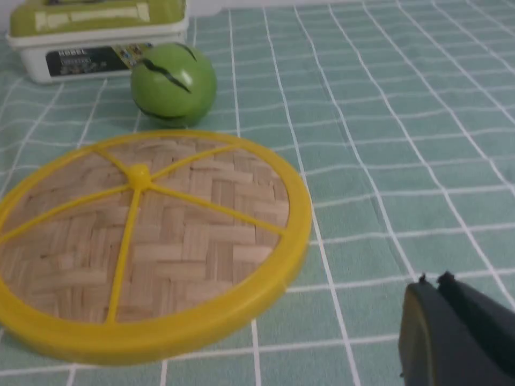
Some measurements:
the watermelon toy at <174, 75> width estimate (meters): 0.072
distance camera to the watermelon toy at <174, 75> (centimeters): 41.0
